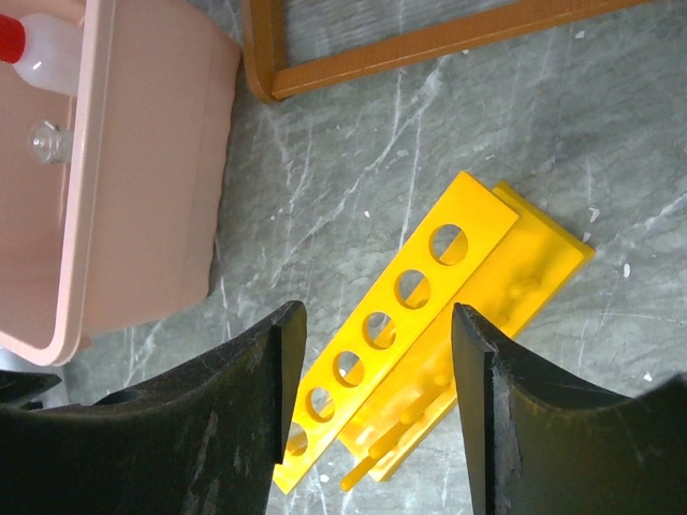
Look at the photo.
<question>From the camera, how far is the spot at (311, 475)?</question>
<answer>Roughly 15.9 inches.</answer>
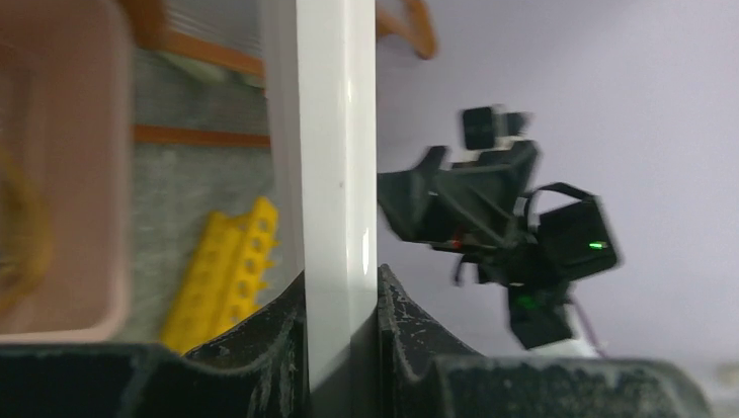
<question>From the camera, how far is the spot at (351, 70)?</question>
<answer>Roughly 3.8 inches.</answer>
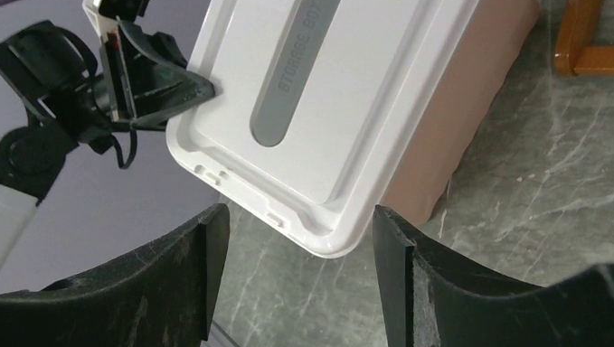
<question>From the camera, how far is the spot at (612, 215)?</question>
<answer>Roughly 11.6 inches.</answer>
